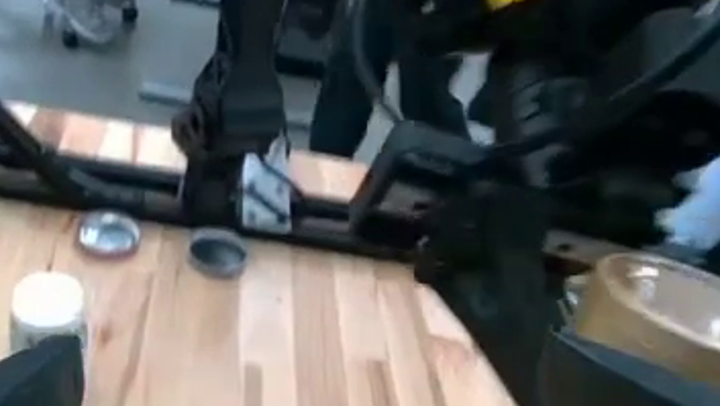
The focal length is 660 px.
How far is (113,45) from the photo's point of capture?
2.52 m

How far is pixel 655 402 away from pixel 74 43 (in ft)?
8.85

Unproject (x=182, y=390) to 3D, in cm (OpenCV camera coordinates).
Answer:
(-13.9, 14.7, 49.9)

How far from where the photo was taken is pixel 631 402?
3.53 inches

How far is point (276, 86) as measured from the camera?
601 millimetres

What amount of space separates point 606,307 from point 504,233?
0.155 ft

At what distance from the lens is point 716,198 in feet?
7.18

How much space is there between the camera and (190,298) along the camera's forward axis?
22.87 inches

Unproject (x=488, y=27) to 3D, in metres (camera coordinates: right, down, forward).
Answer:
(0.056, -0.079, 0.323)

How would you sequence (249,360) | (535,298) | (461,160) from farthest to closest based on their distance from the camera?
(249,360) → (461,160) → (535,298)

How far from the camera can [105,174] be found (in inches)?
26.08

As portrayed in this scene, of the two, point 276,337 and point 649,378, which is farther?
point 276,337

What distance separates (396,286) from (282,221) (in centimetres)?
13.3

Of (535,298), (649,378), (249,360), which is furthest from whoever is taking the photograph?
(249,360)

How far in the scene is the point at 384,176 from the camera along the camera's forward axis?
0.25 metres

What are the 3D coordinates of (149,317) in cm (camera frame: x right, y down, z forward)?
(-18.2, 9.8, 55.0)

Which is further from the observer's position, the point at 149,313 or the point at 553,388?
the point at 149,313

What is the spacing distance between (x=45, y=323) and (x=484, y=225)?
0.934ft

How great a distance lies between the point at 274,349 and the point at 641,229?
35.8 cm

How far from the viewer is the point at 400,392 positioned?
22.53 inches

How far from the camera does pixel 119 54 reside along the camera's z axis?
2.49 metres

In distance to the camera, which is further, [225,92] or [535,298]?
[225,92]

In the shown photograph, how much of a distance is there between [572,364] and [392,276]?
0.60 metres
